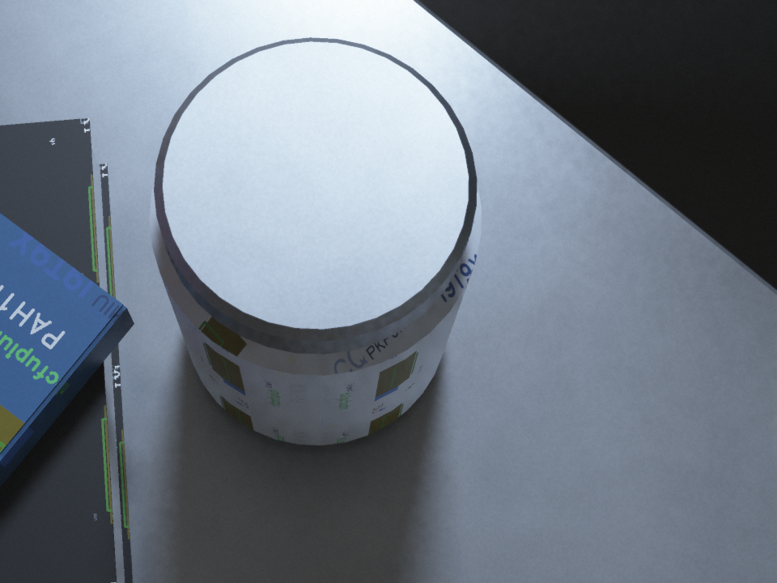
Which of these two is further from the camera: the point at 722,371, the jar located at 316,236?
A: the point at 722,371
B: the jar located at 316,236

A

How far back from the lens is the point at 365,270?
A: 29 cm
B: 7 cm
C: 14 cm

A

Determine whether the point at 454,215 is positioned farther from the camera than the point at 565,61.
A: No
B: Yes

A

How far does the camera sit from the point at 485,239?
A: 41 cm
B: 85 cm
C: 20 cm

A

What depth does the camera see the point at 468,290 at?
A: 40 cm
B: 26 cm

A

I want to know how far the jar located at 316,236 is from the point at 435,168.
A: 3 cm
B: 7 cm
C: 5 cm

A

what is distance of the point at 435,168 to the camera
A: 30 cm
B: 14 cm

A

